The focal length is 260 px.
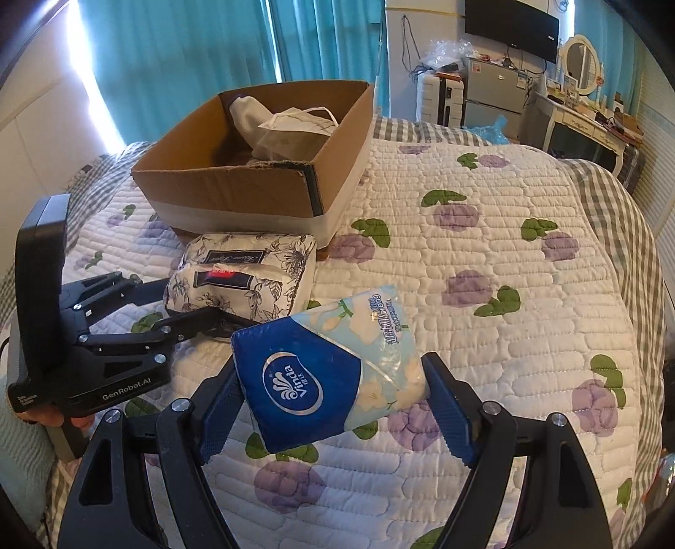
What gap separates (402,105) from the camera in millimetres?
1624

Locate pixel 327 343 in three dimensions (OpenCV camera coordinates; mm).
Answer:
(-4, 24, 101)

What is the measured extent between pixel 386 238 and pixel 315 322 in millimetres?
169

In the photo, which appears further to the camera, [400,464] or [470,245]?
[470,245]

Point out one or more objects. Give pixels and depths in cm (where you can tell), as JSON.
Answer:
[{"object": "small fridge", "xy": [493, 88], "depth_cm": 101.8}, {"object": "white cloth bag", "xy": [291, 131], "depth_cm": 22.4}, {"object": "mirror", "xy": [581, 63]}, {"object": "blue Vinda tissue pack", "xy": [329, 372], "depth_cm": 9.6}, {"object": "box", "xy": [236, 186], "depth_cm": 17.4}, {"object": "floral tissue pack", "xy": [244, 275], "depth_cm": 17.4}]

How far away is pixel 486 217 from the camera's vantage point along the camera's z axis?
23.1 centimetres

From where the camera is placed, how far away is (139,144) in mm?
599

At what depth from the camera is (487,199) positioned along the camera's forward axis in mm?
240

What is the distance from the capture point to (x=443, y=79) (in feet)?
3.55

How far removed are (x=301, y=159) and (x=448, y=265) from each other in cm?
18.1

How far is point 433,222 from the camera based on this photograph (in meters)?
0.25

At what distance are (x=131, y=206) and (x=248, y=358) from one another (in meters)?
0.44

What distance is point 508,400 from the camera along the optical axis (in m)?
0.13

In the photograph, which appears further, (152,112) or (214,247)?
(152,112)

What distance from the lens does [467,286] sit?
20.3cm

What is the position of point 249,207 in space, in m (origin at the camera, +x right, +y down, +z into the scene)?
(-0.069, -0.060, 0.192)

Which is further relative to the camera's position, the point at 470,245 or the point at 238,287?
the point at 470,245

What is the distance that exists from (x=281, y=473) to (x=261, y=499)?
27 millimetres
